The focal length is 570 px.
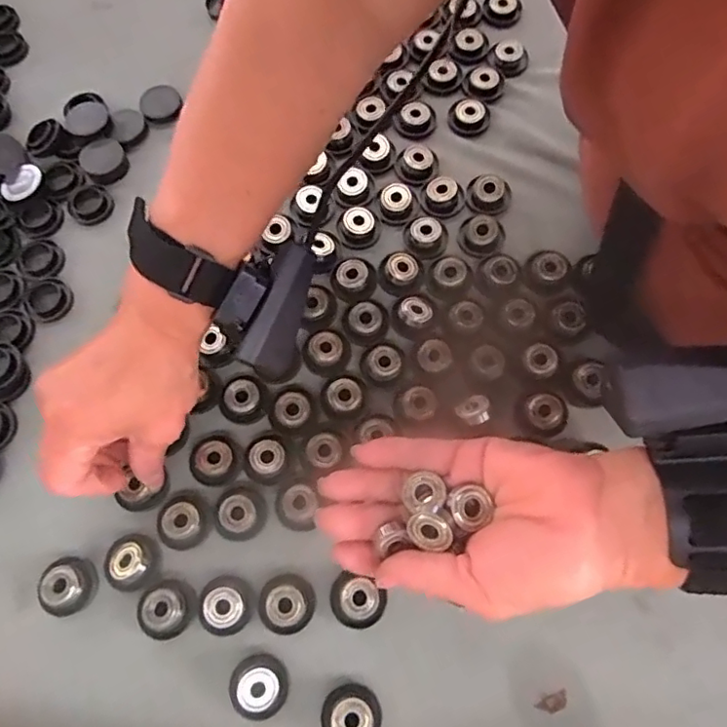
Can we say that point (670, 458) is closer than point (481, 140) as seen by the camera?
Yes

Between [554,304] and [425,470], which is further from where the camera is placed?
[554,304]

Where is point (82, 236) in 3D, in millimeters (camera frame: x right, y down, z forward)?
(-210, -95, 425)

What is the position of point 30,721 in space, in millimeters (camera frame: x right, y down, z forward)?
(-178, 191, 303)

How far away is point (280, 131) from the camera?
0.876ft

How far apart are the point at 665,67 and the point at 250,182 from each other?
0.583ft

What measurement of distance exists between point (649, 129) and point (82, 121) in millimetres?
410

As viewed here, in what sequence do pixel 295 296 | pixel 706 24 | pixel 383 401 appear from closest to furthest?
pixel 706 24 → pixel 295 296 → pixel 383 401

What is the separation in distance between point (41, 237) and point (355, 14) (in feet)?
0.973

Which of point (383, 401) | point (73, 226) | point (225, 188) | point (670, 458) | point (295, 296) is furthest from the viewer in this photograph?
point (73, 226)

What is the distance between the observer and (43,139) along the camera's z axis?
0.438 metres

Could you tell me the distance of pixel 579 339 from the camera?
0.378m

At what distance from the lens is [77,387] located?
0.933ft

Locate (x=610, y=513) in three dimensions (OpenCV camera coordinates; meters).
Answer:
(0.100, 0.061, 0.230)

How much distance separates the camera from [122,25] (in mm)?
499

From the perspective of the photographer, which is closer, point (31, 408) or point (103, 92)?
point (31, 408)

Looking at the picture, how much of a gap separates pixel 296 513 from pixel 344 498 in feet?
0.234

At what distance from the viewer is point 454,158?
17.05 inches

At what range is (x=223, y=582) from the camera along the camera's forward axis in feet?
1.090

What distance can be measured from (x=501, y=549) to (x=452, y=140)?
314 millimetres

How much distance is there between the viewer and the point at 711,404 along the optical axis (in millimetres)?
224

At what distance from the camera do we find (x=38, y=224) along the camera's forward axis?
421 mm

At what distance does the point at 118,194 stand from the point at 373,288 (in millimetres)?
214
